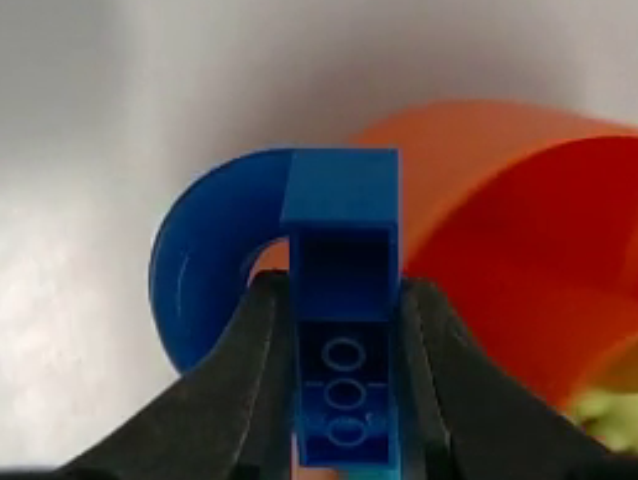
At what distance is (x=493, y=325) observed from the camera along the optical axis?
0.253 metres

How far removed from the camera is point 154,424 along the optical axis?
9.1 centimetres

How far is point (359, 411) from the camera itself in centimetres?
14.7

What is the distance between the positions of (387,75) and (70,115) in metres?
0.100

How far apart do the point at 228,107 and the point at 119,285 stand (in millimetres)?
63

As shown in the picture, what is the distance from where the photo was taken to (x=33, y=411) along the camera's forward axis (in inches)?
11.74

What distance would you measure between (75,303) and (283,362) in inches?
7.71

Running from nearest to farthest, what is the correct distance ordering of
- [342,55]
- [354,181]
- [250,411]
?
[250,411]
[354,181]
[342,55]

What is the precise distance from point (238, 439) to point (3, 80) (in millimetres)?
207

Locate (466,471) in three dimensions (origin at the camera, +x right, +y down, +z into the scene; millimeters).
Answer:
(11, 18, 77)

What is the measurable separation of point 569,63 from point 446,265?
10.6 centimetres

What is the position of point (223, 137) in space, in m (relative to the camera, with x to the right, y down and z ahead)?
(-0.029, -0.032, 0.297)

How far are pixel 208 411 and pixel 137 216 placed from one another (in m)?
0.207

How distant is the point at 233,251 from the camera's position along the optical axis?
0.147 metres

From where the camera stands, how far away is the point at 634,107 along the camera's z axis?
1.166 ft

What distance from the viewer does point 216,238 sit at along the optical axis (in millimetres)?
147

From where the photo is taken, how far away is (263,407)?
0.312ft

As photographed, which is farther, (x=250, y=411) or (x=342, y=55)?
(x=342, y=55)

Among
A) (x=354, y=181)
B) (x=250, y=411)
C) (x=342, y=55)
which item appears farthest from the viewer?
(x=342, y=55)

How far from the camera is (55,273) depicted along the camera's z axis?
11.38 inches

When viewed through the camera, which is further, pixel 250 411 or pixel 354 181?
pixel 354 181

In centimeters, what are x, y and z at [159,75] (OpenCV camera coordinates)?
(-4.7, -4.8, 28.4)
